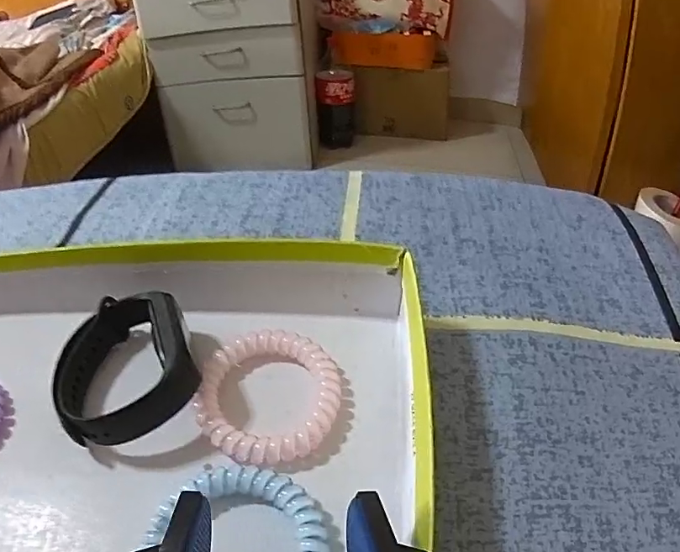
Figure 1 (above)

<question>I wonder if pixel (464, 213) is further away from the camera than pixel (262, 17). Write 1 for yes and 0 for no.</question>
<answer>0</answer>
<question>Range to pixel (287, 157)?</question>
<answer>134.5 centimetres</answer>
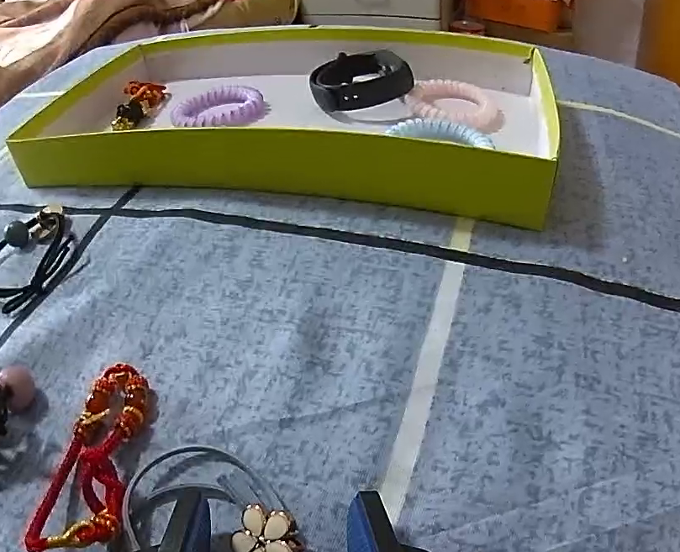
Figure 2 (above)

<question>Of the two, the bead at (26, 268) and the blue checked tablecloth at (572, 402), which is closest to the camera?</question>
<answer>the blue checked tablecloth</answer>
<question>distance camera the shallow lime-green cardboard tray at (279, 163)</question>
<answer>21.1 centimetres</answer>
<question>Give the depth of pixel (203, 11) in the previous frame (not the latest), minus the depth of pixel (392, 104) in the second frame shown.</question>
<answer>79.4 centimetres</answer>
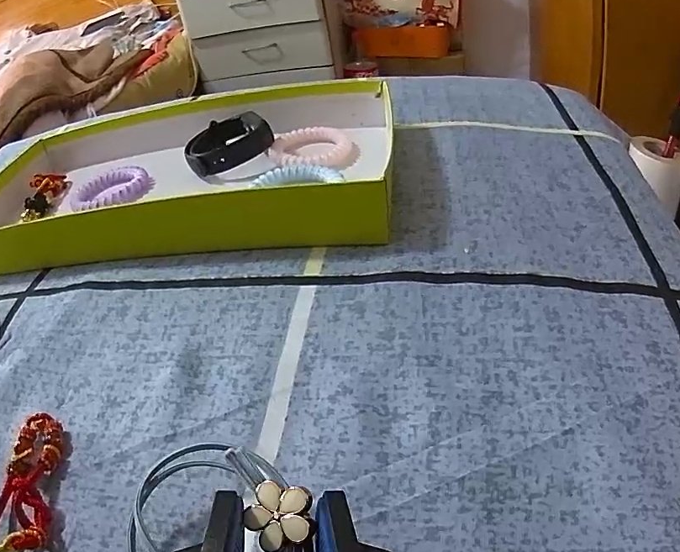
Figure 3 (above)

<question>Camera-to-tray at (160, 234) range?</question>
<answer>23.9 centimetres</answer>
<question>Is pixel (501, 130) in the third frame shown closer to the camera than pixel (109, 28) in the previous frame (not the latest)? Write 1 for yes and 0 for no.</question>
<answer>1</answer>
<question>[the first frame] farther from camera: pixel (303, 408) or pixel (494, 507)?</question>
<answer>pixel (303, 408)</answer>
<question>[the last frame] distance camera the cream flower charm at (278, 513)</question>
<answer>10.5 centimetres</answer>
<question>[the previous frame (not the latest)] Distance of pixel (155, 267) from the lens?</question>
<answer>19.0 centimetres</answer>
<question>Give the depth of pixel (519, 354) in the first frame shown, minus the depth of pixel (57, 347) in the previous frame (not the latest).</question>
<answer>2.6 centimetres</answer>
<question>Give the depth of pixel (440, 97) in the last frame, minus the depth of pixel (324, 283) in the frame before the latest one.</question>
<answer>20.3 centimetres</answer>
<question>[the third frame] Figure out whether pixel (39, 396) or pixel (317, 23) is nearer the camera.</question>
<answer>pixel (39, 396)</answer>
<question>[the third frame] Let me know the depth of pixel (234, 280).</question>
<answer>22.4 centimetres</answer>
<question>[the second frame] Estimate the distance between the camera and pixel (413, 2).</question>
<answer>122.9 centimetres</answer>
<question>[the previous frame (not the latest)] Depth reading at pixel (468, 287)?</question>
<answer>17.5 centimetres</answer>
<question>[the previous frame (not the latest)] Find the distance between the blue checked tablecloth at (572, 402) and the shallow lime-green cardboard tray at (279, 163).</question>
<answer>14.3 centimetres</answer>
